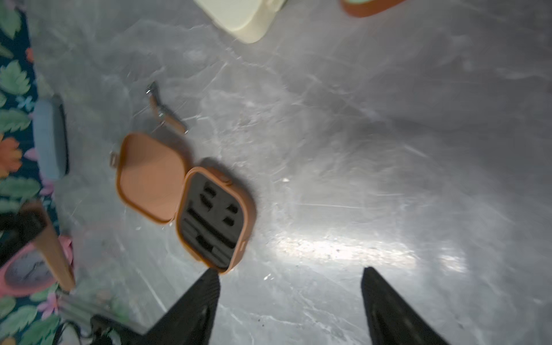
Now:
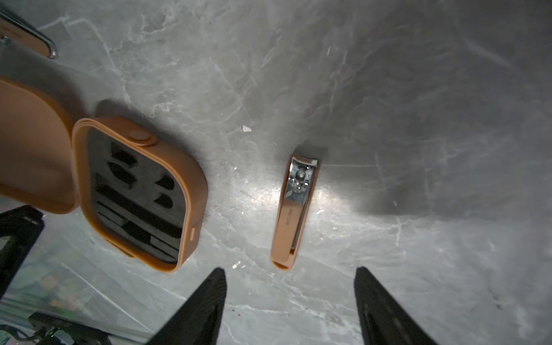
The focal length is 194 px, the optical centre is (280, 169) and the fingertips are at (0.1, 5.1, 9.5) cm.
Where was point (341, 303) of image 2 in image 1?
[343, 317]
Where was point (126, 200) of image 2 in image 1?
[202, 219]
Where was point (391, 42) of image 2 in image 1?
[366, 141]
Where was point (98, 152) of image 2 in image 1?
[196, 187]
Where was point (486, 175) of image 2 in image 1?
[429, 219]
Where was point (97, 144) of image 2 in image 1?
[196, 182]
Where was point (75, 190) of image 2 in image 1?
[175, 210]
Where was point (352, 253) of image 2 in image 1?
[350, 271]
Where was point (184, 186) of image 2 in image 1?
[245, 210]
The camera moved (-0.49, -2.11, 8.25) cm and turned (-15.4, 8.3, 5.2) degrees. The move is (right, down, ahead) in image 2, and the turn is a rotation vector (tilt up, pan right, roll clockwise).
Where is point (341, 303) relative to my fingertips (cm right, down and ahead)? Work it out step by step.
Match in image 1: (343, 317)
Lens distortion: small
Corrected for the turn = (343, 317) rotated by (15.4, -8.3, -5.2) degrees = (315, 240)
Shift in y = 240 − 303 = -63 px
Pixels from centre = 240 − 169 = 71 px
Depth = (focal length × move down − pixels from centre × move ahead) / shift = (194 × (-2.11) − 71 × 8.25) / (-63) = (-409.34 − 585.75) / (-63) = -995.09 / (-63) = 15.8 cm
Right of the camera ≈ 4.9 cm
Down from the camera ≈ 10.2 cm
Offset = (right, down, depth) − fingertips = (4.9, 10.2, 15.8) − (0.1, 5.1, 9.5) = (4.8, 5.1, 6.3) cm
If I closed now, would that point be between the fingertips? no
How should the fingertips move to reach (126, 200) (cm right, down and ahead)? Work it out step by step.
Match in image 1: (202, 219)
Lens distortion: small
Corrected for the turn = (202, 219) rotated by (15.4, -8.3, -5.2) degrees = (174, 176)
Shift in x = 174 − 126 = 48 px
Pixels from centre = 174 − 280 = -106 px
Depth = (focal length × move right − pixels from centre × move ahead) / shift = (194 × (-0.49) − (-106) × 8.25) / 48 = (-95.06 − (-874.5)) / 48 = 779.44 / 48 = 16.2 cm
Right of the camera ≈ -12.9 cm
Down from the camera ≈ 2.4 cm
Offset = (right, down, depth) − fingertips = (-12.9, 2.4, 16.2) − (0.1, 5.1, 9.5) = (-13.0, -2.7, 6.7) cm
If I closed now, would that point be between the fingertips? no
